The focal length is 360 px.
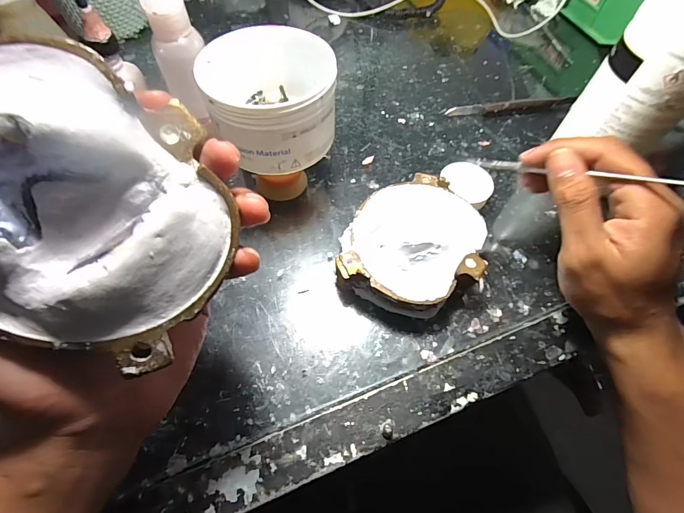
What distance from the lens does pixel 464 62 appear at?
17.07 inches

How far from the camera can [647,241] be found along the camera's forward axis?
20.0 centimetres

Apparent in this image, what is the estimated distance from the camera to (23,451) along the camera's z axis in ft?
0.448

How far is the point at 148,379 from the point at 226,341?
0.313 feet

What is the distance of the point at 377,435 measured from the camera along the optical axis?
8.96 inches

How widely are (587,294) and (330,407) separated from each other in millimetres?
177

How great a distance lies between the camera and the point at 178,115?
0.450 ft

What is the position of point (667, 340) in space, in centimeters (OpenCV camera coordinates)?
(20.0, 5.2, 22.3)

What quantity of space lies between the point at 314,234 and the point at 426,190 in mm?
98

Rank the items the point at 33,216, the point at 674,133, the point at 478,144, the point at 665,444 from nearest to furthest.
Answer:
1. the point at 33,216
2. the point at 665,444
3. the point at 478,144
4. the point at 674,133

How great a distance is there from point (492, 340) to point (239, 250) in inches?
7.92

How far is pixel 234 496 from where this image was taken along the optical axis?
20.9 centimetres

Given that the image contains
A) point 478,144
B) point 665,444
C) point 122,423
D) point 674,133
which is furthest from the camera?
point 674,133

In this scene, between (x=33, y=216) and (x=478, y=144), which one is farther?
(x=478, y=144)

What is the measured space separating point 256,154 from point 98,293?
15.4 centimetres

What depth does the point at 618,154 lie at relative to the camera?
206mm

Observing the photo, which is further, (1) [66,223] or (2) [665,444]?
(2) [665,444]

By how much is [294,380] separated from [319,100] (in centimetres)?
18.4

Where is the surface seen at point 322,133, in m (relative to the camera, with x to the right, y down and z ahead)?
(-0.014, -0.087, 0.256)

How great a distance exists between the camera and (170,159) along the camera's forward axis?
137mm

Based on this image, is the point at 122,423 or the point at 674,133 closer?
the point at 122,423

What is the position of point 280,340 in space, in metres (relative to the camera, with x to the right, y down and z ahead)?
(-0.043, 0.059, 0.254)

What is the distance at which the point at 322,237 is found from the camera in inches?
11.75
